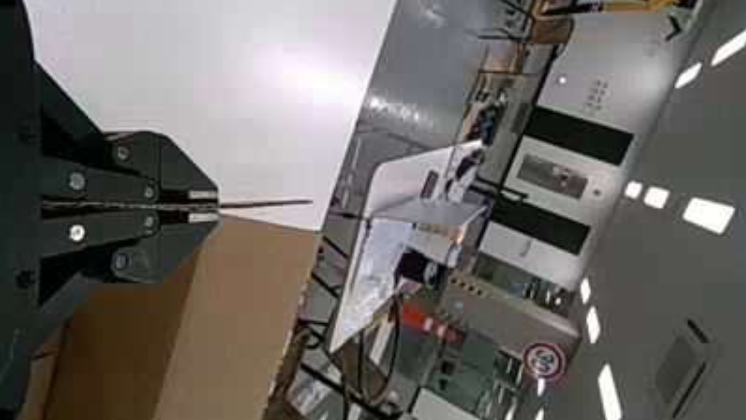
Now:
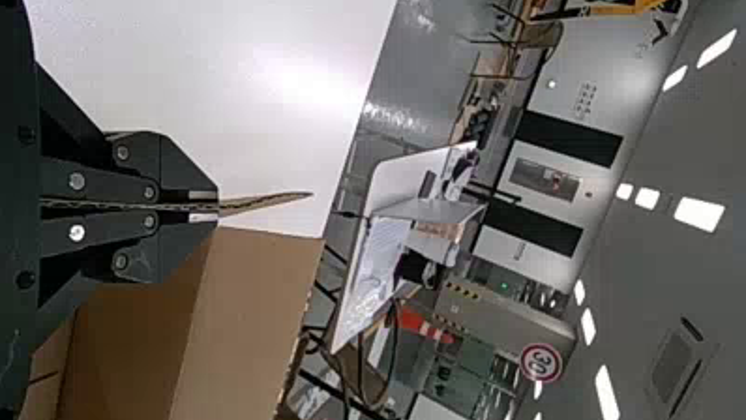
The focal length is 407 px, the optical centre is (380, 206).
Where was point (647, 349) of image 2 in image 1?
[651, 350]
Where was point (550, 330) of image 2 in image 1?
[554, 328]
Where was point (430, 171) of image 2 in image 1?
[432, 171]
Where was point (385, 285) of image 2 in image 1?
[385, 285]
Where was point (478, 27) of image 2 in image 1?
[488, 22]
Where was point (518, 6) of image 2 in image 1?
[529, 1]
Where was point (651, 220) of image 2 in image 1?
[658, 220]
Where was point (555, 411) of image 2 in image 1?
[557, 408]
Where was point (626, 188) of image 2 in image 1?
[636, 187]
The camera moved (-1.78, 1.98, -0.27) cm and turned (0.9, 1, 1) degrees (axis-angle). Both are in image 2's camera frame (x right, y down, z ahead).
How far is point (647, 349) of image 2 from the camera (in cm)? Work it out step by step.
Same point in image 1: (651, 350)
Lens distortion: small
With the camera's turn undone = (651, 350) rotated by (-0.9, -1, -1) degrees = (645, 351)
Shift in x = 645 - 647 = -2 px, too small to triangulate
Estimated depth ≈ 421.5 cm
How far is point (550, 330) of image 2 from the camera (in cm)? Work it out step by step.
Same point in image 1: (554, 328)
Lens distortion: small
With the camera's turn undone = (554, 328) rotated by (-0.9, -1, -1) degrees = (549, 331)
Shift in x = 549 - 550 = -1 px, too small to triangulate
Estimated depth ≈ 737.1 cm
